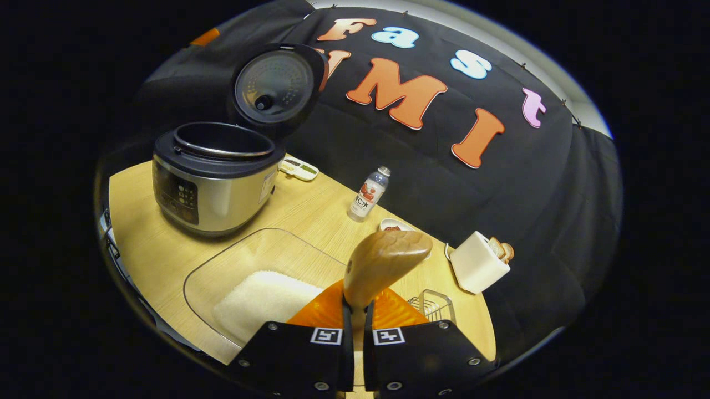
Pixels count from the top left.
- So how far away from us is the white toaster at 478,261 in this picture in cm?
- 42.2 centimetres
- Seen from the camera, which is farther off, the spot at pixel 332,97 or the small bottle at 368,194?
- the spot at pixel 332,97
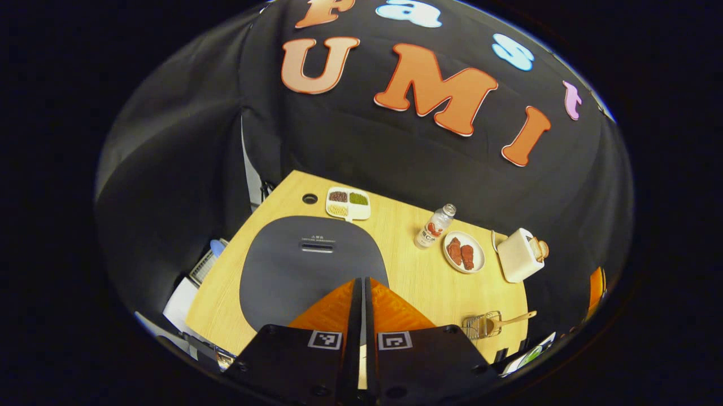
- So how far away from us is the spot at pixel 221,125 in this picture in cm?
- 56.0 centimetres
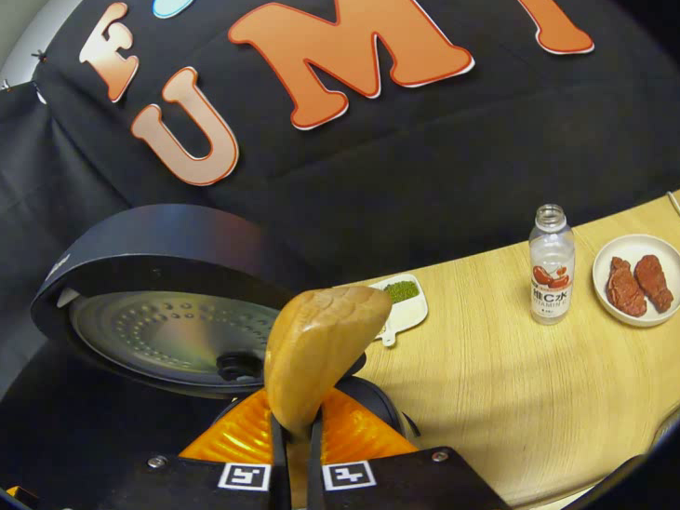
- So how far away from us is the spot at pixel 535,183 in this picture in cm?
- 47.5 centimetres
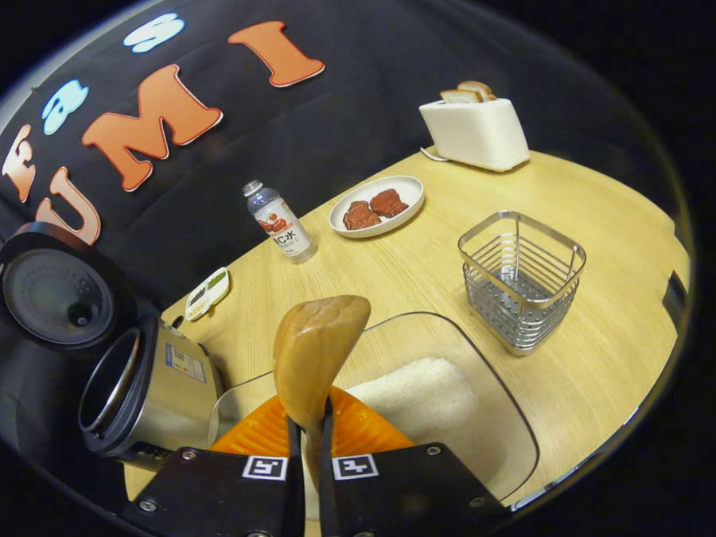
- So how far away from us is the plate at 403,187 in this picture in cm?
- 50.7 centimetres
